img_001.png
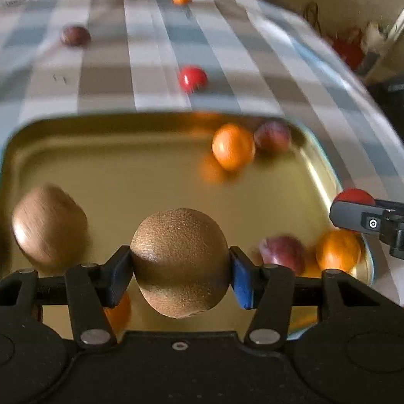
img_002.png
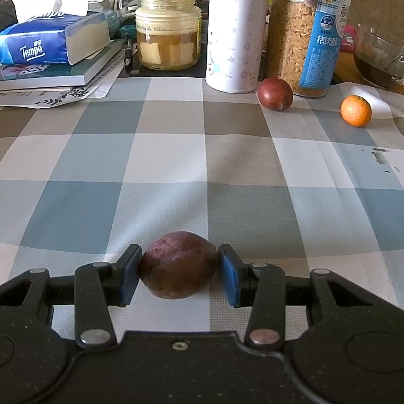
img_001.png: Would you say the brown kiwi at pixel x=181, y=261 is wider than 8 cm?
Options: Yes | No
No
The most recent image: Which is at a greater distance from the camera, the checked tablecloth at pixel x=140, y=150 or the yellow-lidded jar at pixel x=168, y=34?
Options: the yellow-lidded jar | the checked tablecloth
the yellow-lidded jar
